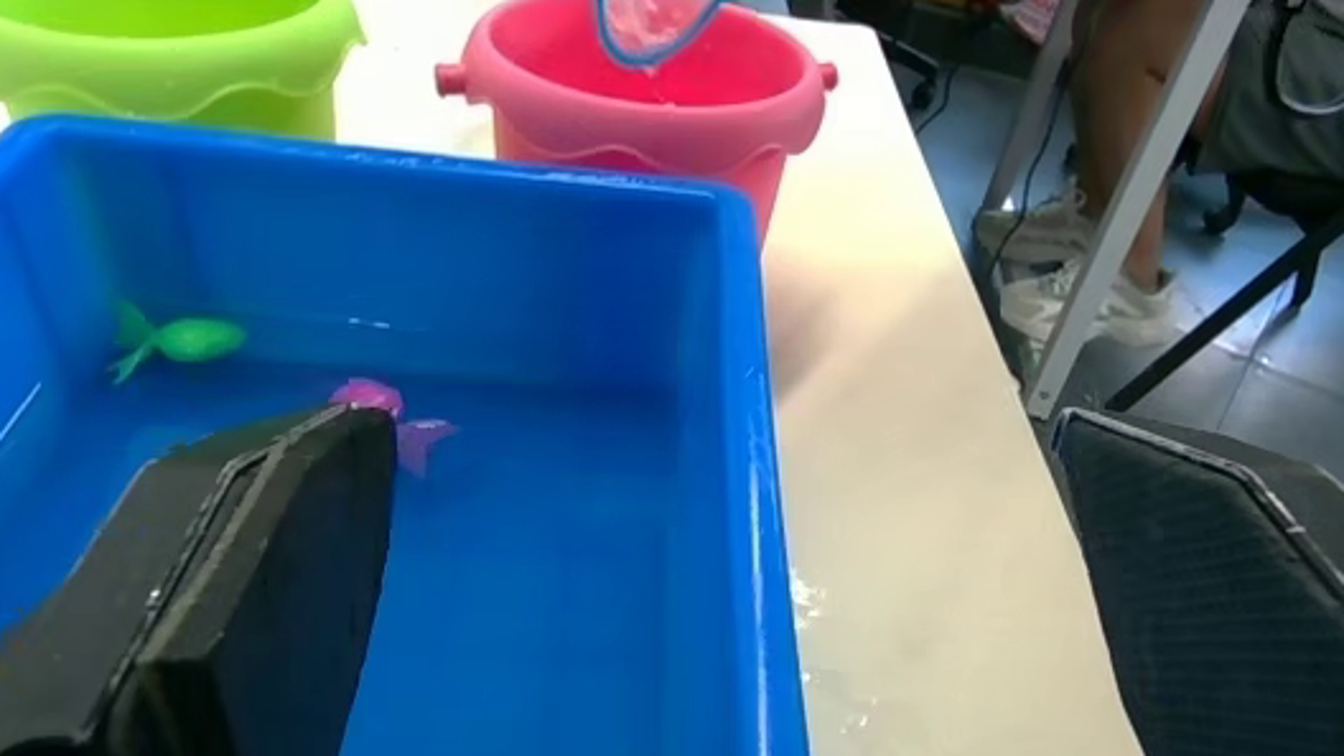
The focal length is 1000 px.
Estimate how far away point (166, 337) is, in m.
0.280
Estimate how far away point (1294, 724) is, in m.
0.065
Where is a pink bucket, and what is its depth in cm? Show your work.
Position in the image: (553, 98)
Edges: (468, 39), (810, 139)
Size in pixels = √((810 − 468)² + (139 − 39)²) = 356 px
Actual size ≈ 10.7 cm
Distance from the camera = focal length × actual size / size in pixels = 1000 × 10.7 / 356 = 30.1 cm
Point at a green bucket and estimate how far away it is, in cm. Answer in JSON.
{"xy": [26, 34], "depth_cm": 26.2}
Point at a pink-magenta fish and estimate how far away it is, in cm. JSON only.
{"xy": [416, 434], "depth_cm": 27.0}
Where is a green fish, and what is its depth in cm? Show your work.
Position in the image: (192, 339)
Edges: (118, 342), (227, 355)
Size in pixels = √((227 − 118)² + (355 − 342)²) = 110 px
Actual size ≈ 3.0 cm
Distance from the camera = focal length × actual size / size in pixels = 1000 × 3.0 / 110 = 27.3 cm
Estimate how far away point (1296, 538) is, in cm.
6.6
